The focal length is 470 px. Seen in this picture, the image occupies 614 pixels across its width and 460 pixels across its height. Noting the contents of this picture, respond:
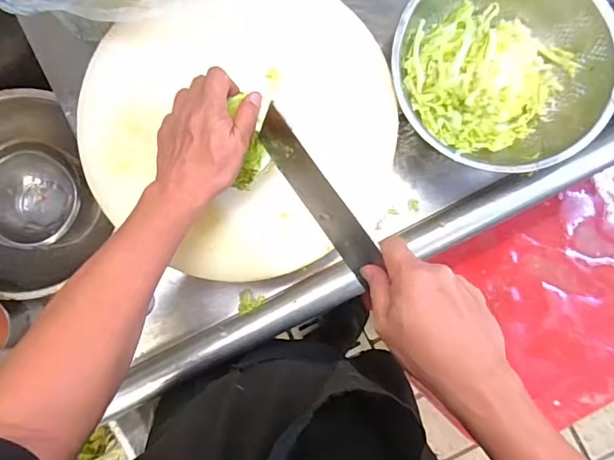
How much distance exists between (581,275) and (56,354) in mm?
887

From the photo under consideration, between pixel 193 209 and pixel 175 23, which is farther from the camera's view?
pixel 175 23

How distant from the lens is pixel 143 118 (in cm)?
51.3

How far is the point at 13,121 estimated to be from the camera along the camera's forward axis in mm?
848

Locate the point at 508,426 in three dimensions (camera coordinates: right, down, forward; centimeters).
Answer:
(13.4, 13.1, 32.1)

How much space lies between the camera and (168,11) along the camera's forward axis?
493 millimetres

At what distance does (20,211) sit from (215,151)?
0.567 m

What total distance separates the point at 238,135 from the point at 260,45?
16.3 cm

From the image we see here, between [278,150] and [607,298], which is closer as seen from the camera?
[278,150]

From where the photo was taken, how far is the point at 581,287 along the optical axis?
2.910ft

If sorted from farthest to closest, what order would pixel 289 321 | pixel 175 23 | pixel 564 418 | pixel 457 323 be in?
pixel 564 418 > pixel 289 321 > pixel 175 23 > pixel 457 323

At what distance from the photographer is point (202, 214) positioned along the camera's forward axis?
0.514m

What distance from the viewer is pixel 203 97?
43.3cm

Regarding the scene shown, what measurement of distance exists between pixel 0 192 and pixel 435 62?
2.377 feet

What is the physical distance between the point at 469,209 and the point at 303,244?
0.215 m

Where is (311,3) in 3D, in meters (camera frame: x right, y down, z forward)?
(0.004, -0.257, 0.538)

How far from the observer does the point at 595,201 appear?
2.960 feet

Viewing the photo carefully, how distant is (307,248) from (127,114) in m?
0.253

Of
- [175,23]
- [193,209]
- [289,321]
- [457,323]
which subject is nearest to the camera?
[457,323]

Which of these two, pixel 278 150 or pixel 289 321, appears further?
pixel 289 321

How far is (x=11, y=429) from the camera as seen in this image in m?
0.282

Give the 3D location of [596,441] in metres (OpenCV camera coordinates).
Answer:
(0.817, 0.602, 1.385)

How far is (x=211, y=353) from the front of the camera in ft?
1.829
